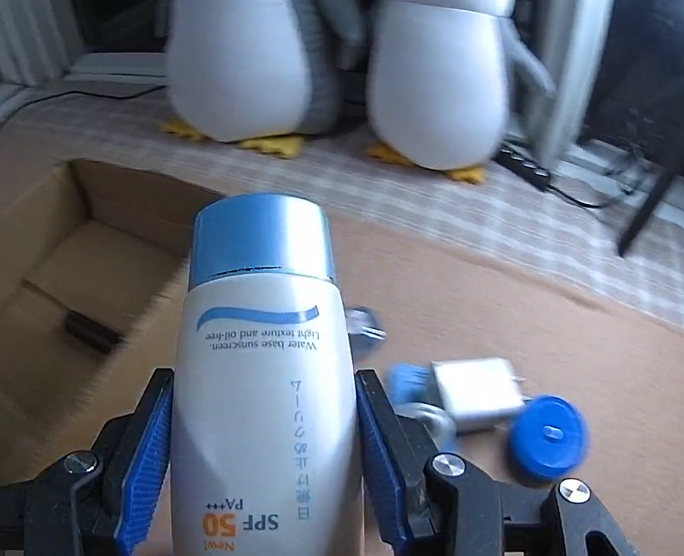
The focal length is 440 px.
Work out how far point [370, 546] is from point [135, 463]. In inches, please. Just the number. 6.4
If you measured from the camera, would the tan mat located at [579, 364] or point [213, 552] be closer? point [213, 552]
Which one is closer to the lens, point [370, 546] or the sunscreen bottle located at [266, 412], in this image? sunscreen bottle located at [266, 412]
